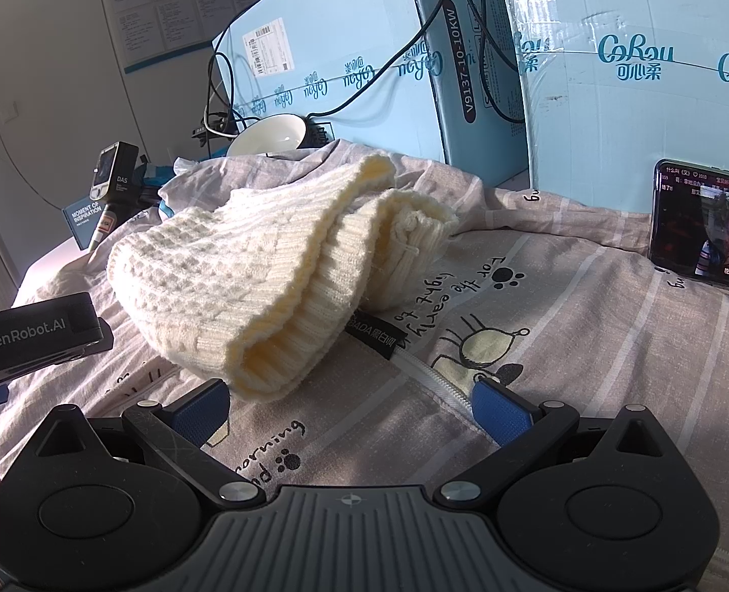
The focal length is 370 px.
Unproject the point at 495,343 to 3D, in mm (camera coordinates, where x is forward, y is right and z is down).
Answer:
(175, 64, 23)

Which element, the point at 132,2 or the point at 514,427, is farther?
the point at 132,2

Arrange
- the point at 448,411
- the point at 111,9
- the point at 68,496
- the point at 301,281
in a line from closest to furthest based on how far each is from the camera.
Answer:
the point at 68,496
the point at 448,411
the point at 301,281
the point at 111,9

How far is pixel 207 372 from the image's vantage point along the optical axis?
167 millimetres

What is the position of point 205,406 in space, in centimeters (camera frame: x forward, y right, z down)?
(10.1, -4.6, 3.3)

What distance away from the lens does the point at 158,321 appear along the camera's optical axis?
0.193 m

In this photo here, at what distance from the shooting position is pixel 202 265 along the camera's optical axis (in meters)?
0.231

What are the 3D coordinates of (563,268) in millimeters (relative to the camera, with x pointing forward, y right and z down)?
(202, 118, -16)

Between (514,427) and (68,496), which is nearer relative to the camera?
(68,496)

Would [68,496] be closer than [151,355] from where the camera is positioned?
Yes

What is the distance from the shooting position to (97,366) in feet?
0.747

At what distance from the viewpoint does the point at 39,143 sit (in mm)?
1144

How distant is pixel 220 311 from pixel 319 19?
334mm

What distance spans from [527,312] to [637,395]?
7.4 cm

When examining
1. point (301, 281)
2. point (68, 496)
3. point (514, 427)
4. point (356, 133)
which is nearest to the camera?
point (68, 496)

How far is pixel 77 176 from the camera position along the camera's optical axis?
1.330 metres

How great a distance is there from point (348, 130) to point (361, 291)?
280mm

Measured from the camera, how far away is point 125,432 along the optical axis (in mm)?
71

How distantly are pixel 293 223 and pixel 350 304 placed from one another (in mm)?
57

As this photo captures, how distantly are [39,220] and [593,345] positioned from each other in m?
1.954

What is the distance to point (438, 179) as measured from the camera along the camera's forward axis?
30.8 centimetres

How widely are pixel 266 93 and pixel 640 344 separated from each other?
0.540 metres

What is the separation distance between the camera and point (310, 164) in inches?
14.62
